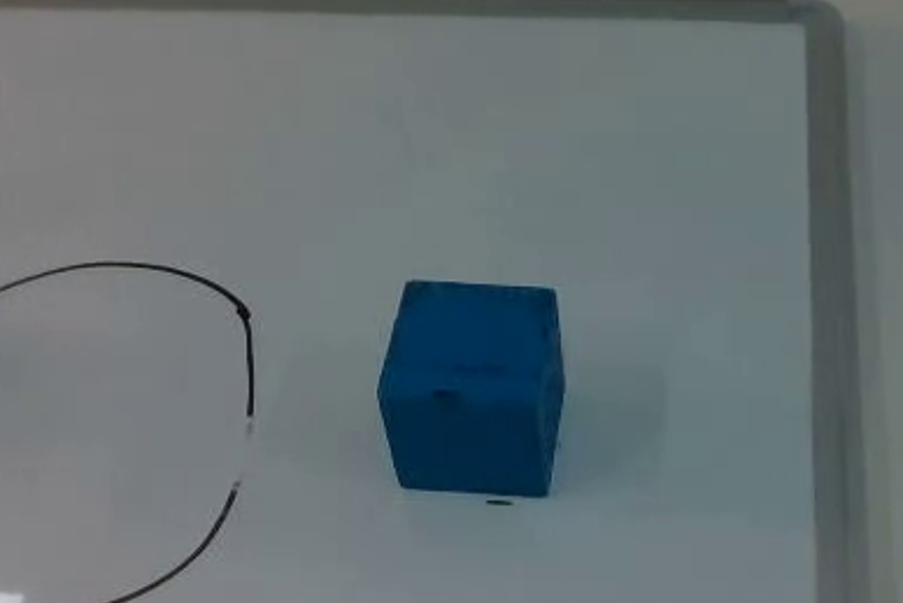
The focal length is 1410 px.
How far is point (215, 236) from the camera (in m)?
0.55
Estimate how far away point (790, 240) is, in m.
0.54
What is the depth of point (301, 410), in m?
0.49
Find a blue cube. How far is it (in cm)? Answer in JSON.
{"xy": [473, 371], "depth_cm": 42.9}
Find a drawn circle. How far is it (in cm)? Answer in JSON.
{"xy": [73, 406], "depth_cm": 49.5}
